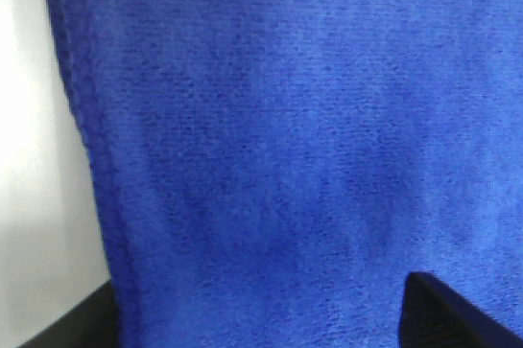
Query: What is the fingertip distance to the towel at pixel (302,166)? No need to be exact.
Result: 4 centimeters
